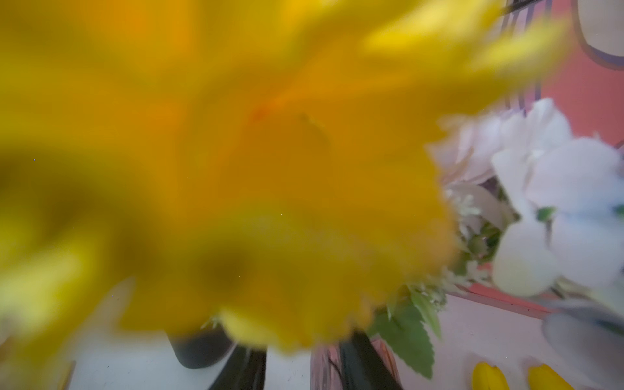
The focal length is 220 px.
Compute the norm of the vector from the surface at 354,347 to the surface at 372,357. (in m) Answer in JSON.
=> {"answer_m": 0.006}
What's the distance from my viewpoint to the surface at 354,347 (m)? Answer in JSON.
=> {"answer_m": 0.071}
I need the actual distance from the surface at 543,117 to the surface at 252,327, not the on-screen one. (in m) Answer in JSON.
=> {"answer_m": 0.118}
